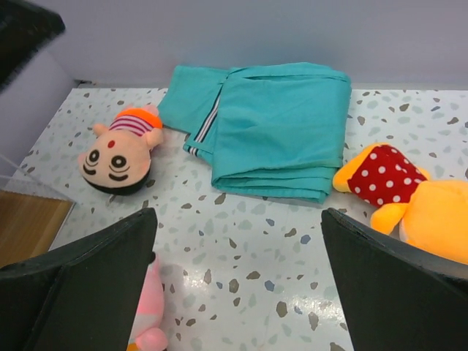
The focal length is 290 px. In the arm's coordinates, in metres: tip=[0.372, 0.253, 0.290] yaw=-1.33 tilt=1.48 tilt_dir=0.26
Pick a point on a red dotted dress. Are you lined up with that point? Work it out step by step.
Red dotted dress: at (402, 194)
Where the gripper would land, going straight down: (288, 309)
Gap right in the image ≈ 0.154 m
Gap up in the image ≈ 0.110 m
Image right, in the arm's axes = (cos(yaw), sin(yaw)) = (cos(-1.33), sin(-1.33)) = (0.238, -0.971)
Image up, in the arm's axes = (-sin(yaw), cos(yaw)) = (0.971, 0.238)
Move = gap right × image right + gap up × image up = 0.154 × (0.238, -0.971) + 0.110 × (0.971, 0.238) = (0.143, -0.123) m
New position = tip + move = (0.372, 0.253) + (0.143, -0.123) = (0.515, 0.130) m
Length of the move = √(0.143² + (-0.123)²) = 0.189 m
Lined up (within 0.02 m)? 0.189 ≥ 0.02, so no
